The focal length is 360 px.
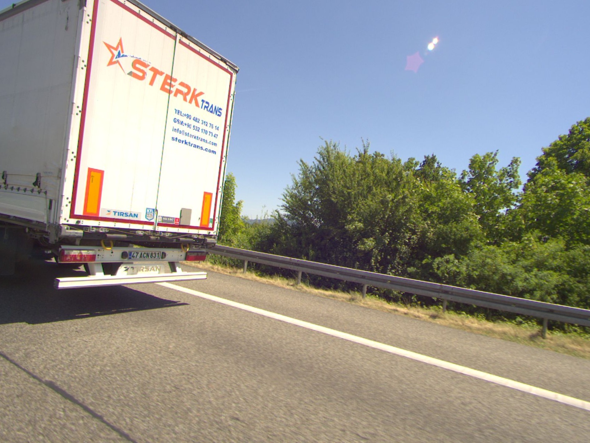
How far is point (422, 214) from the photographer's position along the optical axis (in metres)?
13.1

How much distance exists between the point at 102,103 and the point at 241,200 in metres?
15.0

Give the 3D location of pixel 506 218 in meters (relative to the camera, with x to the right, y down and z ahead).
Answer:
(7.83, -0.09, 13.15)

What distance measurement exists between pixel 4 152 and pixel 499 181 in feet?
49.9

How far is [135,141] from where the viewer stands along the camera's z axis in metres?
4.12

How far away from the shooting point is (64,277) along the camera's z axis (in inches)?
291

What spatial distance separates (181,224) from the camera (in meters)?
4.55

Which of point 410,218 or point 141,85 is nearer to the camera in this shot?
point 141,85

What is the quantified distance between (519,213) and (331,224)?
6.75 metres

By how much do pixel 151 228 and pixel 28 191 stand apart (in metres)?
2.01

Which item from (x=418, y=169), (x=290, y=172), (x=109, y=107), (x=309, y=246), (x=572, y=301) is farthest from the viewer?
(x=418, y=169)

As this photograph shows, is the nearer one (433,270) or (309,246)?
(433,270)

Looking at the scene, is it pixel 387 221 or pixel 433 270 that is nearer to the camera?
pixel 433 270

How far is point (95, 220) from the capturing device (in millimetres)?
3916

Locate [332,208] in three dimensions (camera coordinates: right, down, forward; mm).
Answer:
(1419, -451, 13571)

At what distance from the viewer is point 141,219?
397 cm

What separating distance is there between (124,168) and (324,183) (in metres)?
9.89

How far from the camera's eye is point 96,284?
23.1ft

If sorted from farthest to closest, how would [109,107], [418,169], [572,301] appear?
1. [418,169]
2. [572,301]
3. [109,107]

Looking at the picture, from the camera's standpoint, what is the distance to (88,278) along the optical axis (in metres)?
7.58

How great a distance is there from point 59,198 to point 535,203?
45.4ft

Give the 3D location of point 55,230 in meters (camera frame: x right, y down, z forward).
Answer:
(-2.79, 0.11, 4.35)

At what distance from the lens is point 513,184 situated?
1327cm
